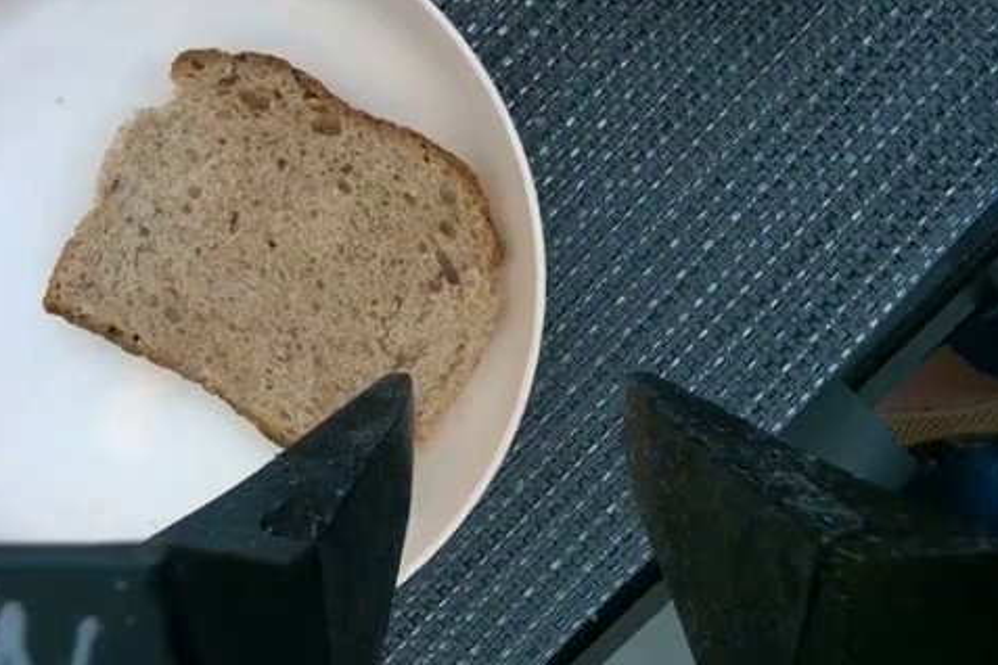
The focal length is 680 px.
What lateral direction in this image must the toast slice travel to become aligned with the gripper?
Right

would the gripper's fingertips end up short of the toast slice after going 10 cm forward? Return a boolean.
False

